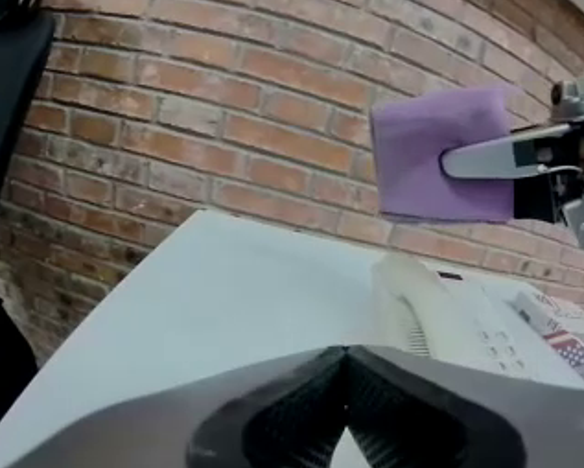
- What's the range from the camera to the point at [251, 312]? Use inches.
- about 12 inches
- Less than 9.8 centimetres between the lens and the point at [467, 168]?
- no
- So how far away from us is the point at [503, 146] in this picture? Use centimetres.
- about 16 centimetres
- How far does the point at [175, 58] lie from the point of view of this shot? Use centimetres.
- about 42 centimetres
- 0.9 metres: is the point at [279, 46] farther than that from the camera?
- no
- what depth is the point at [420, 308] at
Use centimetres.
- about 22 centimetres
